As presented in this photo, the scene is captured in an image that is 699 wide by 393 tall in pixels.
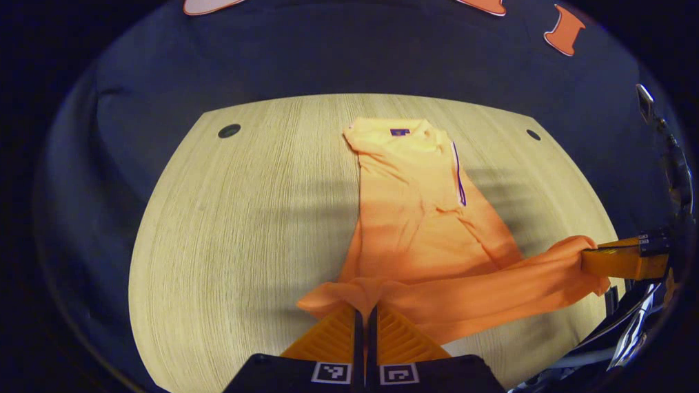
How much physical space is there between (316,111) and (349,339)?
1.745 feet

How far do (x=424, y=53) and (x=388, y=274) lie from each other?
1.788ft

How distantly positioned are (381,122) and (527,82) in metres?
0.466

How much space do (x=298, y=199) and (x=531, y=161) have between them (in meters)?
0.516

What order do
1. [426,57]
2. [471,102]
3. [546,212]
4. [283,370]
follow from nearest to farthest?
1. [283,370]
2. [546,212]
3. [426,57]
4. [471,102]

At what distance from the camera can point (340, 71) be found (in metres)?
0.485

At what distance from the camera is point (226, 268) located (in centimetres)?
26.5

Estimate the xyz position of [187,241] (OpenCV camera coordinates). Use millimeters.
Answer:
(-275, 77, 291)

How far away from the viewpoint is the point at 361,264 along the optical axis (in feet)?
0.866

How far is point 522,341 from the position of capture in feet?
0.569

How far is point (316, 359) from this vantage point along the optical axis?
7.3 cm

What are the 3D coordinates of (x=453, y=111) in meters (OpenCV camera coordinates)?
(0.264, -0.258, 0.491)

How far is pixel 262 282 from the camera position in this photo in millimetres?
256

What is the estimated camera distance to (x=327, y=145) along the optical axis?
1.379 ft

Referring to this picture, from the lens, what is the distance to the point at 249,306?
9.15 inches

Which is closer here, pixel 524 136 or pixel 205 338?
pixel 205 338

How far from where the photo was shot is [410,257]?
0.875ft

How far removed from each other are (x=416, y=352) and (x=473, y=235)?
25.6 cm

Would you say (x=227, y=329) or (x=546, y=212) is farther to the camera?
(x=546, y=212)

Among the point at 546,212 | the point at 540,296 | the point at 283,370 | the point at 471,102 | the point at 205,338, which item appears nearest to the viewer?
the point at 283,370

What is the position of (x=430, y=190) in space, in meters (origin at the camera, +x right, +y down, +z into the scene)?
(0.125, -0.011, 0.327)

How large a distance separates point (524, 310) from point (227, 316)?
0.378m
